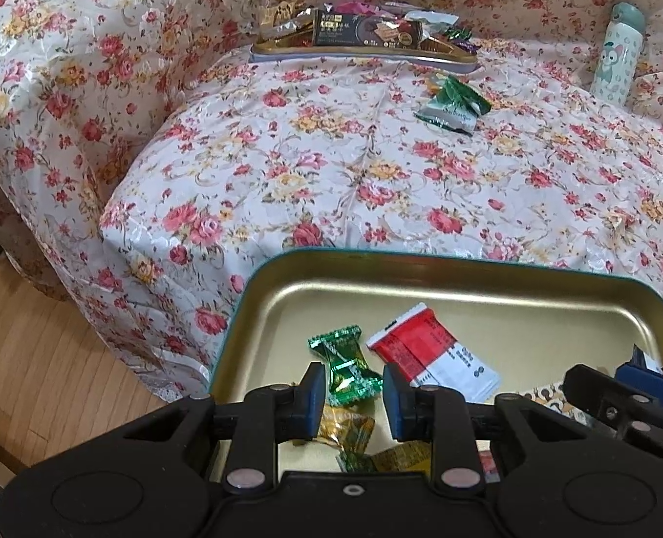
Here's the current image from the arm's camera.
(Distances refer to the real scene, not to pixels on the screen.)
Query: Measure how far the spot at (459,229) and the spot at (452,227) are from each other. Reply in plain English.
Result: The spot at (452,227) lies at a distance from the spot at (459,229) of about 0.6 cm.
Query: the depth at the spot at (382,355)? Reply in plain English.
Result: From the viewpoint of this photo, the spot at (382,355) is 21.8 cm away.
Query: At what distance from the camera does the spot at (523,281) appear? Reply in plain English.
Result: Seen from the camera, the spot at (523,281) lies at a depth of 22.5 cm.
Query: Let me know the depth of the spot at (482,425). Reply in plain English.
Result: The spot at (482,425) lies at roughly 8.5 cm from the camera.
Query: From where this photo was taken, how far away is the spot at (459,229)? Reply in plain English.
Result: The camera is separated from the spot at (459,229) by 24.9 cm.
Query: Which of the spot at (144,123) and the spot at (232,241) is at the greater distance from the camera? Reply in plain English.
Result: Of the pair the spot at (144,123) and the spot at (232,241), the one farther out is the spot at (144,123).
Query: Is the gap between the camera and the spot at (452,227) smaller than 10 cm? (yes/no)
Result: no
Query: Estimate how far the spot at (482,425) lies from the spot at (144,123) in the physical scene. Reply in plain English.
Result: The Euclidean distance from the spot at (144,123) to the spot at (482,425) measures 43.5 cm.
